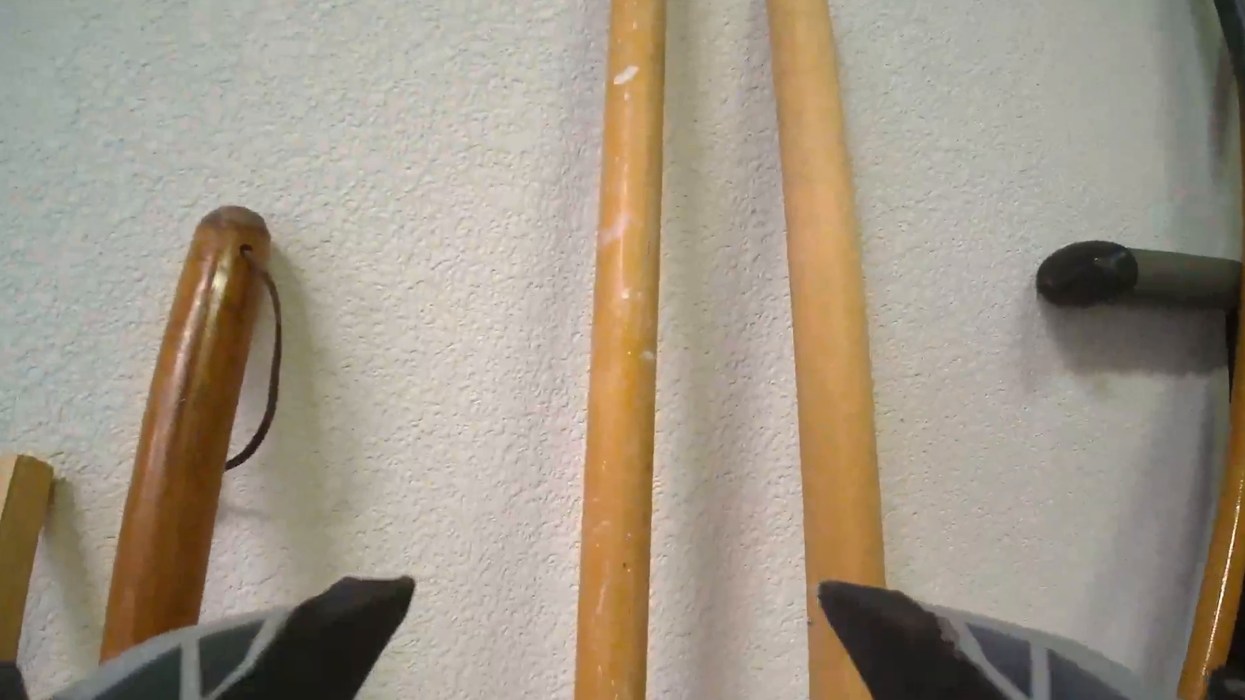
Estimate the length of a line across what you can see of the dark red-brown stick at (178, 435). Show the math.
Real size ≈ 3.0 cm
Edge pixels: (141, 428), (229, 445)
Size in pixels = √((229 − 141)² + (445 − 428)²) = 90 px
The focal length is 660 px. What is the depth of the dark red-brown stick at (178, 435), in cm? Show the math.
Depth = focal length × real size ÷ size in pixels = 660 × 3.0 ÷ 90 = 22.0 cm
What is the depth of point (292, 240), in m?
0.27
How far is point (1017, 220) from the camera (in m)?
0.37
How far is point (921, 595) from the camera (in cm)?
35.9
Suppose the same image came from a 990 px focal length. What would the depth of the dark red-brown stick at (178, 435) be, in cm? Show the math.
Depth = focal length × real size ÷ size in pixels = 990 × 3.0 ÷ 90 = 33.0 cm
